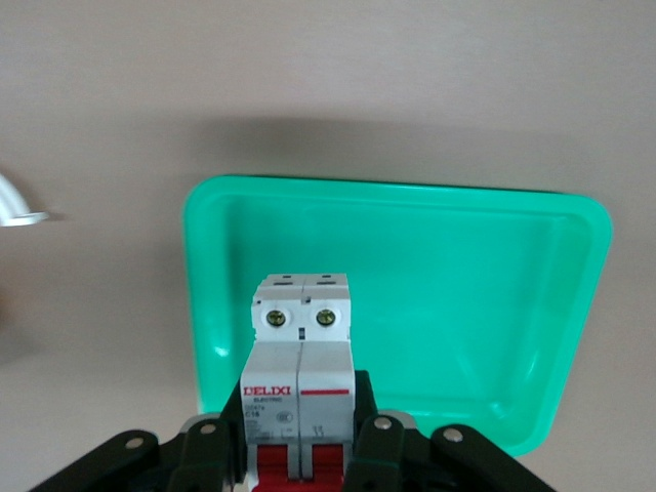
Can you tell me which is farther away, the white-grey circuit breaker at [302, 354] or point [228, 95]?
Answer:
Point [228, 95].
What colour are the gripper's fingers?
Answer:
Black
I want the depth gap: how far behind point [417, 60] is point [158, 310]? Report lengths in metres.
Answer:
0.083 m.
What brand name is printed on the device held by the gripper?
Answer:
DELIXI
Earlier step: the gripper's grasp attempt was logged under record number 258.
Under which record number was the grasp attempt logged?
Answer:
The grasp attempt was logged under record number 258.
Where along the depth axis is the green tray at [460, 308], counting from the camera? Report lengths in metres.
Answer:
0.360 m.
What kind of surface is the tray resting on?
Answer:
A plain, light greyish-beige surface
